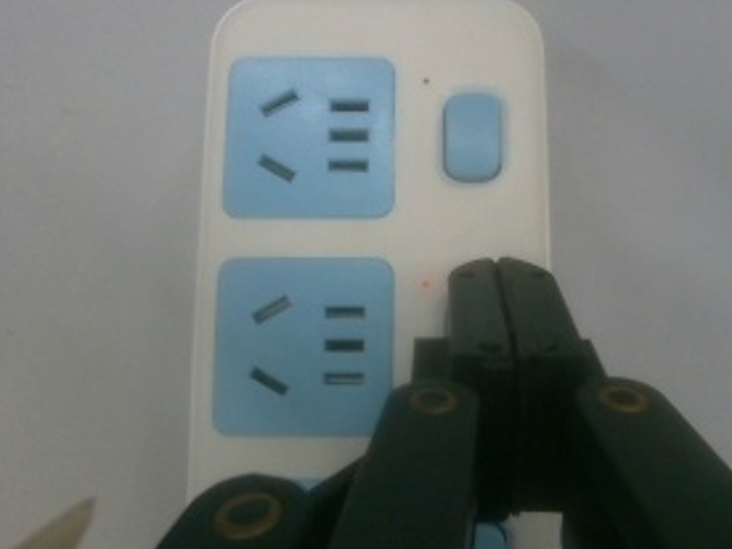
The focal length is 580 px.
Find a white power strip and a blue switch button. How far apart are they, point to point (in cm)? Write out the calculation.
White power strip: pixel (377, 136), depth ≈ 11.7 cm
Blue switch button: pixel (476, 115), depth ≈ 11.6 cm
Gap across the image ≈ 2.0 cm
Depth gap = 11.7 - 11.6 = 0.1 cm
Distance = sqrt(gap across the image^2 + depth gap^2) = sqrt(2.0^2 + 0.1^2) = 2.0 cm
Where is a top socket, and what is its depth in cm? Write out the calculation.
Location: (311, 104)
Edge pixels: (226, 137), (391, 137)
Size in pixels = 391 - 226 = 165 px
Actual size ≈ 3.3 cm
Depth = focal length * actual size / size in pixels = 580 * 3.3 / 165 = 11.6 cm
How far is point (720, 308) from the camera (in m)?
0.145
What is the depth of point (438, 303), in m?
0.112
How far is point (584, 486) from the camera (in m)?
0.069
